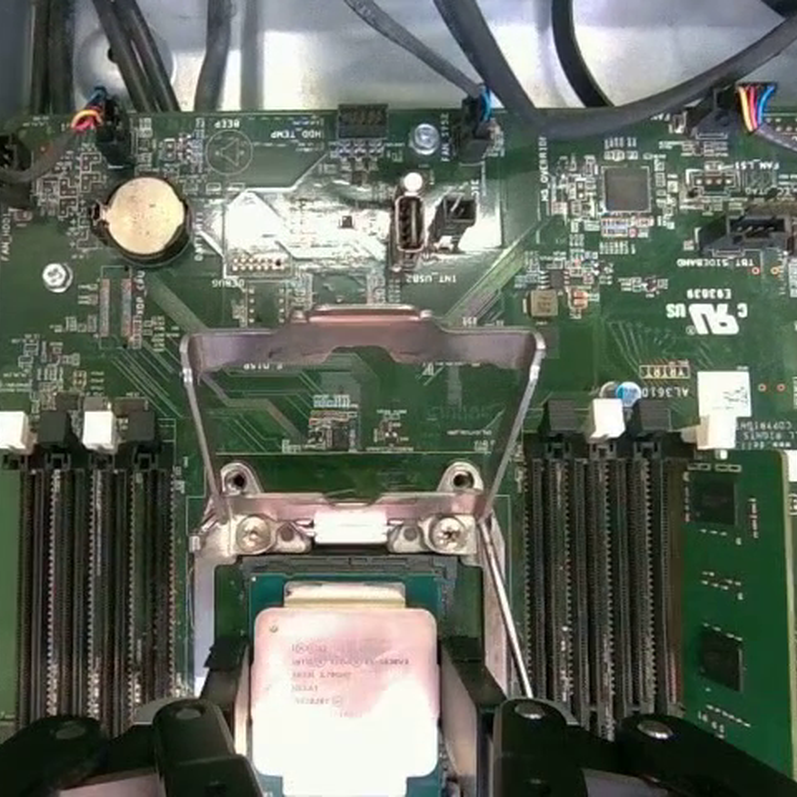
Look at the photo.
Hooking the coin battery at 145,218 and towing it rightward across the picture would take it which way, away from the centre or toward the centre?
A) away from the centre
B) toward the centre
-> B
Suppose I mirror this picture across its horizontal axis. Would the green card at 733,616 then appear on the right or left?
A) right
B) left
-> A
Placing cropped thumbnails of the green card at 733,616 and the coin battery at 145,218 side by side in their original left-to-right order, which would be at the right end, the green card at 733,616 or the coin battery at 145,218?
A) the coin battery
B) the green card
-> B
